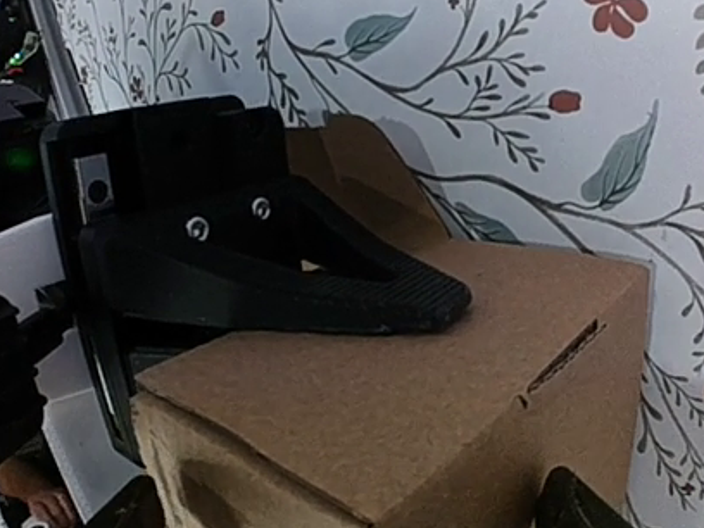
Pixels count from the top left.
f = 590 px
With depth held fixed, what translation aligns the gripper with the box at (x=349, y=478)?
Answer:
Lining up the fingers on the box means moving them 0.0 centimetres left and 2.5 centimetres up.
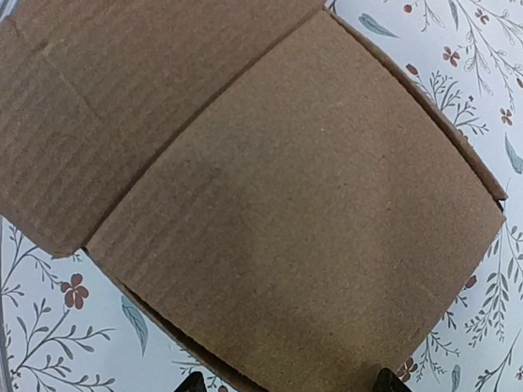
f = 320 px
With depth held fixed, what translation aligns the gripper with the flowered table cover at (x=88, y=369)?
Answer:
Lining up the fingers on the flowered table cover means moving them 11.0 centimetres left and 4.4 centimetres down.
